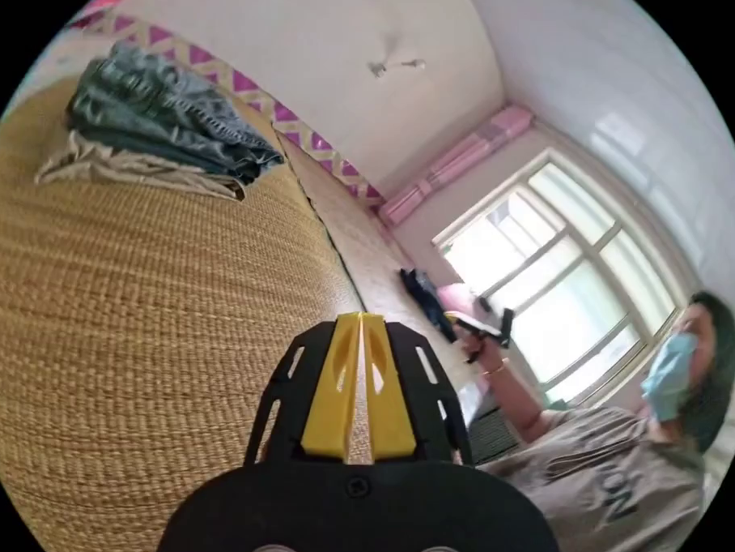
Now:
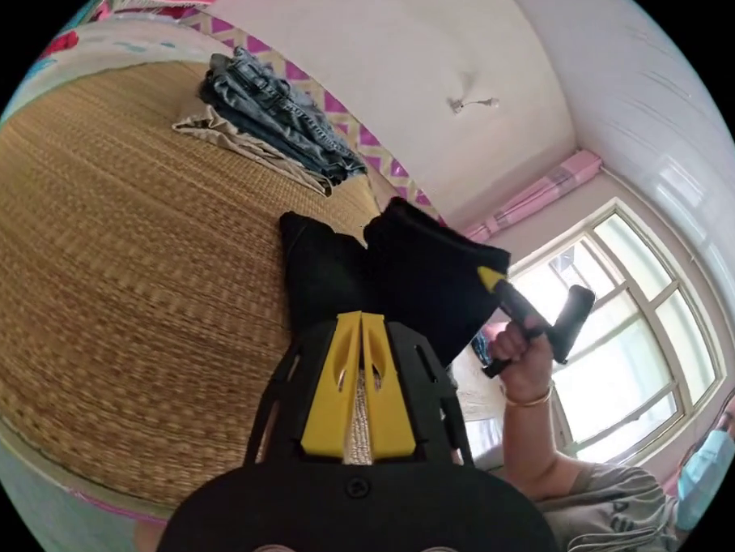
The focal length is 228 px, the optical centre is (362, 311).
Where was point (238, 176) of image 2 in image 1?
[117, 217]
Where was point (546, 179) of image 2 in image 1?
[476, 136]
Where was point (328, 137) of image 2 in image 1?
[229, 128]
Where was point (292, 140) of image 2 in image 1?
[182, 143]
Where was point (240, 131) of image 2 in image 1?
[115, 151]
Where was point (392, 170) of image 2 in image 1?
[314, 144]
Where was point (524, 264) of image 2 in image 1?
[462, 222]
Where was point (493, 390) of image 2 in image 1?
[458, 355]
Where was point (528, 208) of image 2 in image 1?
[459, 166]
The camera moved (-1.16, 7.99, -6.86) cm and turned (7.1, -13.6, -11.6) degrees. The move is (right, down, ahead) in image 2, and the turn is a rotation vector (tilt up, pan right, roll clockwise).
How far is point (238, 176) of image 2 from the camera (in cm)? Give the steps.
In image 1: (117, 217)
Lens distortion: too large to triangulate
Depth ≈ 29.0 cm
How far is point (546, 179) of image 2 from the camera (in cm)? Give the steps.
In image 1: (476, 136)
Lens distortion: too large to triangulate
Depth ≈ 165.6 cm
